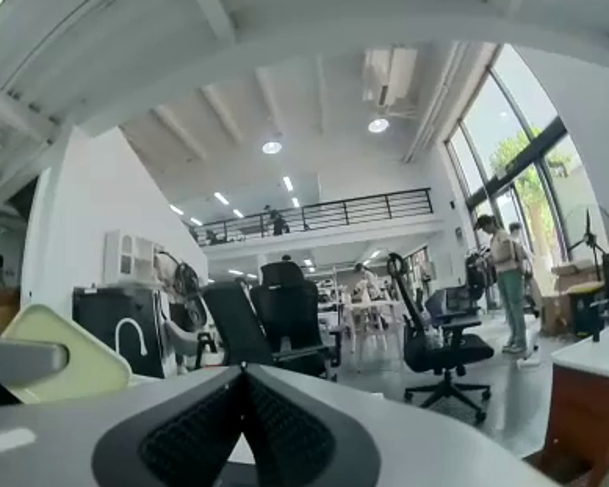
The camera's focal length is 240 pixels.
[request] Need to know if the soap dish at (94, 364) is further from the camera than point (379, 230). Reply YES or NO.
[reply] NO
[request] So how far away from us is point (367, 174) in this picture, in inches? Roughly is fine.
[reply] 272 in or so.
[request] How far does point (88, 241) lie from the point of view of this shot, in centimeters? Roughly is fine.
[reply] That's 193 cm.
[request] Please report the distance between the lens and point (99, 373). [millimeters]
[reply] Close to 146 mm.
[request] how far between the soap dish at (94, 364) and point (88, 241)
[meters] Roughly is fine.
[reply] Roughly 2.84 m in a straight line.
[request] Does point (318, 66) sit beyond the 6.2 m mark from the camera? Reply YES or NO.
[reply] NO
